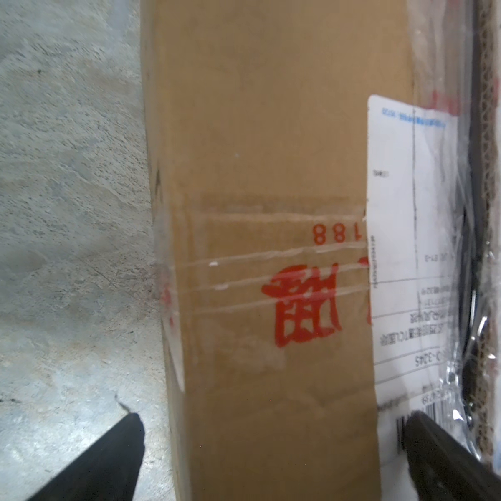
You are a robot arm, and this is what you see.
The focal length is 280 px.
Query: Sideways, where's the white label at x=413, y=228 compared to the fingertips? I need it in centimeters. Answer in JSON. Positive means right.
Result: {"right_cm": 4.7}
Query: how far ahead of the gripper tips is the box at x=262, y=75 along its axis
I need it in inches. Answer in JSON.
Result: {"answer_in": 0.8}
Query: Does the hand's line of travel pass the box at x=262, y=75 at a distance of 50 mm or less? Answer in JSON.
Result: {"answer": false}
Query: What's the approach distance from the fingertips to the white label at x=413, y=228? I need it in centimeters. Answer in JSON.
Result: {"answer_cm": 2.4}
